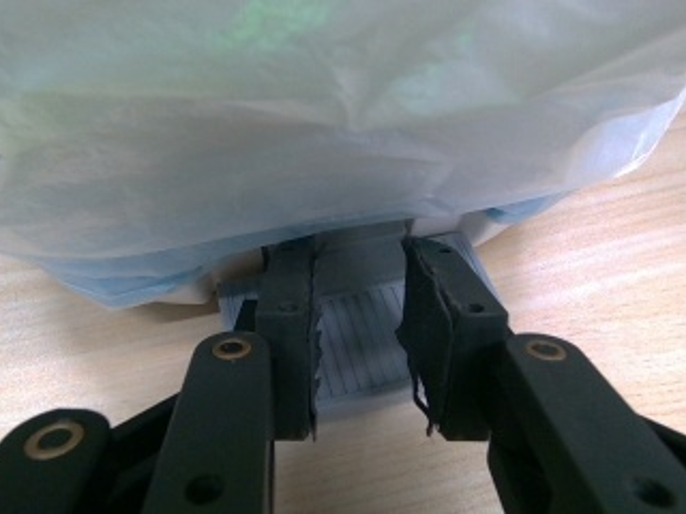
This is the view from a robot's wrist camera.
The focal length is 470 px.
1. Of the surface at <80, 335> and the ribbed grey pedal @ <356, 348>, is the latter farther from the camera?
no
